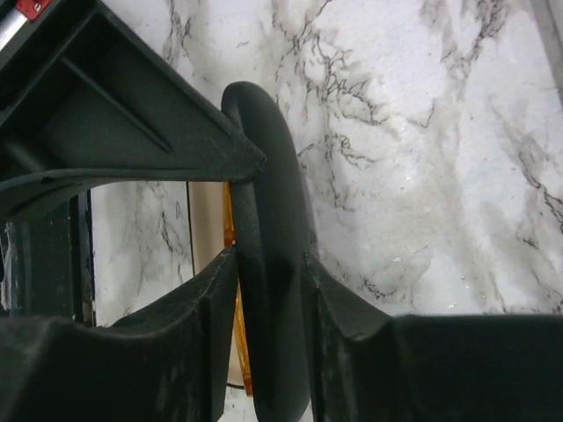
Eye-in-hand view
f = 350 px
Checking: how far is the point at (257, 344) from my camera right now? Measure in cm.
Approximately 13.6 cm.

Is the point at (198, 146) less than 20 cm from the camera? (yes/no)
Yes

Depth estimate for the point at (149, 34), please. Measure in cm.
Looks like 27.5 cm.

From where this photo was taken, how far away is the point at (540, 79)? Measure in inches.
Somewhere near 7.3 in.

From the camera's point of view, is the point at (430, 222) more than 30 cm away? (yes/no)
No

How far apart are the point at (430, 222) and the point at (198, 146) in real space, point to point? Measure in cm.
Around 13.4 cm, point to point.

